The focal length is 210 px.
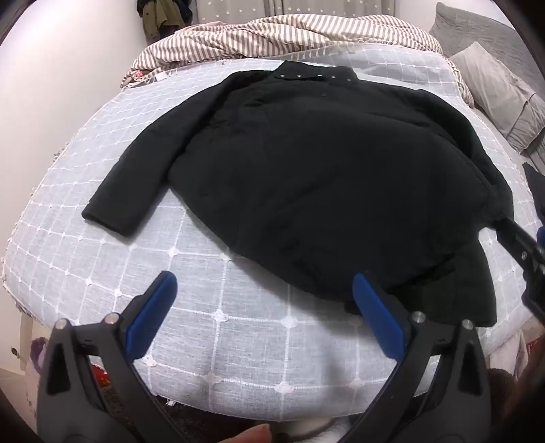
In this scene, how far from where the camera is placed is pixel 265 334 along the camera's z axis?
165 mm

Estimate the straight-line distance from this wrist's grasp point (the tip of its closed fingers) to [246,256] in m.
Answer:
0.07

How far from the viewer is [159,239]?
0.23 meters

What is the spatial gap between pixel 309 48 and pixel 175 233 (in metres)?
0.75

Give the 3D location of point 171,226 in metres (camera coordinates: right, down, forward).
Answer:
(-0.115, 0.011, 0.244)

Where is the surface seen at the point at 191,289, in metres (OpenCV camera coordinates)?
(-0.073, 0.072, 0.196)

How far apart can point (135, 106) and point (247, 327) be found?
0.71 m

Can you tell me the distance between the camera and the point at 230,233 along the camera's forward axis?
0.692ft

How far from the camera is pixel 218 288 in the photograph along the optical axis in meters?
0.20

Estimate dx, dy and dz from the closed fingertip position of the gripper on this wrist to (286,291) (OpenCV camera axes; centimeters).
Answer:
(2.1, 3.4, 5.7)

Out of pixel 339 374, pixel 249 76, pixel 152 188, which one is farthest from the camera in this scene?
pixel 249 76

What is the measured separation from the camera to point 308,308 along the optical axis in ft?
0.58

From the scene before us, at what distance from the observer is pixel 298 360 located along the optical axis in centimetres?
14.8

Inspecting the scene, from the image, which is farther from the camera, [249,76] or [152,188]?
[249,76]

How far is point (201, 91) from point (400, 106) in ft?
1.48

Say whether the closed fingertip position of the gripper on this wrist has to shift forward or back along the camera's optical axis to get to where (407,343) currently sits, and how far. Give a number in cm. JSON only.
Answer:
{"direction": "back", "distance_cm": 7.8}

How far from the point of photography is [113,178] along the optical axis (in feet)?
0.89

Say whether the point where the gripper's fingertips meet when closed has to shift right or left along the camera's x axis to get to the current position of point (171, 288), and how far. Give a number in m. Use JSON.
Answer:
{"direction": "left", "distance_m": 0.049}

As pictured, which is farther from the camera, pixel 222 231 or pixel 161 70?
pixel 161 70

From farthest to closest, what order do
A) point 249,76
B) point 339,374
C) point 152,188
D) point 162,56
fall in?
point 162,56
point 249,76
point 152,188
point 339,374

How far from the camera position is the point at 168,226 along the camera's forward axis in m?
0.24

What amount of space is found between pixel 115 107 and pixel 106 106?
0.465 feet

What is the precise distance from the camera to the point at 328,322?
165 mm

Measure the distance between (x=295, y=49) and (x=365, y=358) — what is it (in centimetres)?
85.3

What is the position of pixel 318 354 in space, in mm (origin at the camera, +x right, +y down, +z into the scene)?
(47, 117, 149)

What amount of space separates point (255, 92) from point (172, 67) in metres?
0.56

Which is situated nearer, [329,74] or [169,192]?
[169,192]
